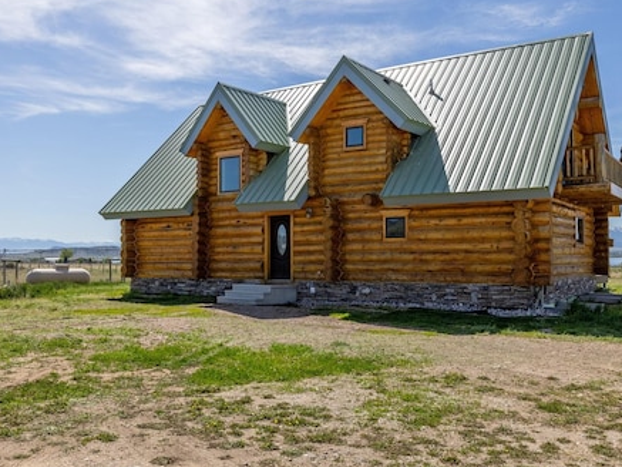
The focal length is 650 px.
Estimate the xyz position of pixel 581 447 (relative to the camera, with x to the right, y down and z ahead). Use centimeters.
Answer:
(276, 219, 647)

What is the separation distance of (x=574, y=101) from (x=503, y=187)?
14.1ft

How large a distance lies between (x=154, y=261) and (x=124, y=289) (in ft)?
10.2

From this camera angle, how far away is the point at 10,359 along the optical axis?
11.6 m

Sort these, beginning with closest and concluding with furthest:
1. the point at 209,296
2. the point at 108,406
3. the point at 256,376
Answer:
the point at 108,406 < the point at 256,376 < the point at 209,296

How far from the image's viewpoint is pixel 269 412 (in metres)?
7.99

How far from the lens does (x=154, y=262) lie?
2813 cm

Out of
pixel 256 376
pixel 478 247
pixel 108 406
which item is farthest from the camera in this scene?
pixel 478 247

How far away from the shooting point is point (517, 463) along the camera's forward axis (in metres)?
6.03

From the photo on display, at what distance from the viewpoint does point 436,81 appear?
24.2 m

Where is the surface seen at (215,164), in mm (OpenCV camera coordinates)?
(-3787, -2753, 26317)

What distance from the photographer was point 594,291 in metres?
24.5

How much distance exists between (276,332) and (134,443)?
8.31 meters

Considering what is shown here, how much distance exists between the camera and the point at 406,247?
20535 millimetres

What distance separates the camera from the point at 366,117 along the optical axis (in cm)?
2181

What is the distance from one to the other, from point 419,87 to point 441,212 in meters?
6.66

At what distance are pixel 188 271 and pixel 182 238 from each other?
1.40 metres

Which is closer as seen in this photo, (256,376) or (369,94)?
(256,376)

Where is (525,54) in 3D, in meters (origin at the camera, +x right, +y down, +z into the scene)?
(7.63, -6.35, 22.77)

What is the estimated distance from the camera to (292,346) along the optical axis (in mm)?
12573

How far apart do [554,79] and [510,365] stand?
1306 cm

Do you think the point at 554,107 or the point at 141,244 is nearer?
the point at 554,107

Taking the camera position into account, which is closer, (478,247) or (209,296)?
(478,247)
